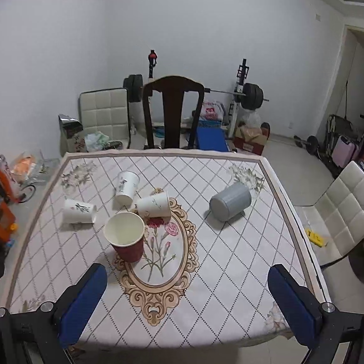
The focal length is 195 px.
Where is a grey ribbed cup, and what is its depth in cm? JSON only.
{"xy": [230, 201], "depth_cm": 50.8}
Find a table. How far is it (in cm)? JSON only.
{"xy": [220, 279], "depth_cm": 43.6}
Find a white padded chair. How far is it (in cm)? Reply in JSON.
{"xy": [349, 206], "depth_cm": 78.6}
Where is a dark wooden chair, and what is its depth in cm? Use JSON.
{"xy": [173, 112], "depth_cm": 119.9}
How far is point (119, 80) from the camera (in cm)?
178.8
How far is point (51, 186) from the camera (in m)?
0.591
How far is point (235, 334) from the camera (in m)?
0.348
